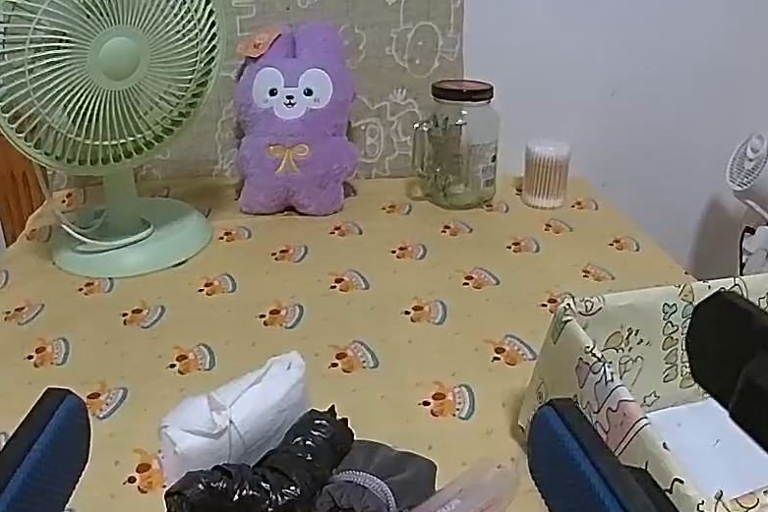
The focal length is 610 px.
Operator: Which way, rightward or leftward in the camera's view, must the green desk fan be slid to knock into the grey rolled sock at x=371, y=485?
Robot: Rightward
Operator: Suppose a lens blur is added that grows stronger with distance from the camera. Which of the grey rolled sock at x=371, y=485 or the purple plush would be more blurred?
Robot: The purple plush
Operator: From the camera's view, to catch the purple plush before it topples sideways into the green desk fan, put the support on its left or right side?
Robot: Left
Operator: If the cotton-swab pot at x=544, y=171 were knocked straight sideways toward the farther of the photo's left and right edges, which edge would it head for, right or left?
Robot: Left
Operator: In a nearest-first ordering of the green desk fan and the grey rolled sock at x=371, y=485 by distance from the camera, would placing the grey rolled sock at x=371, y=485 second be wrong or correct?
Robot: Wrong
